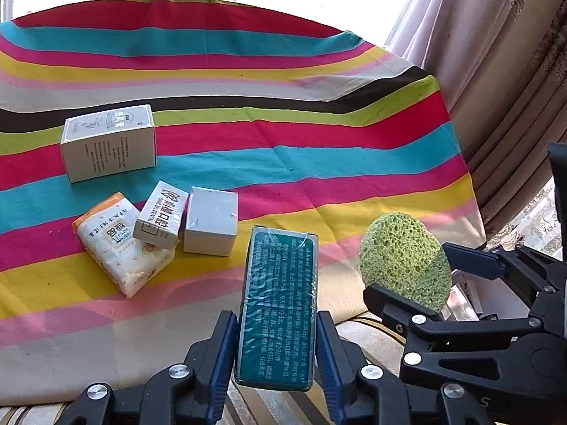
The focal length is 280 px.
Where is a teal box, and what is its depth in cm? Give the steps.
Location: (278, 307)
Edges: (241, 306), (316, 313)
Apparent span = √((316 − 241)² + (313 − 306)²) = 75 px
Actual span ≈ 3.0 cm
Distance from the camera = focal length × actual span ÷ apparent span = 280 × 3.0 ÷ 75 = 11.2 cm
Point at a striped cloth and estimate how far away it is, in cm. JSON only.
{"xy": [323, 148], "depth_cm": 38.8}
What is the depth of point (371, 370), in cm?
7.5
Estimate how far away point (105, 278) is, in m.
0.191
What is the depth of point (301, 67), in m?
0.544
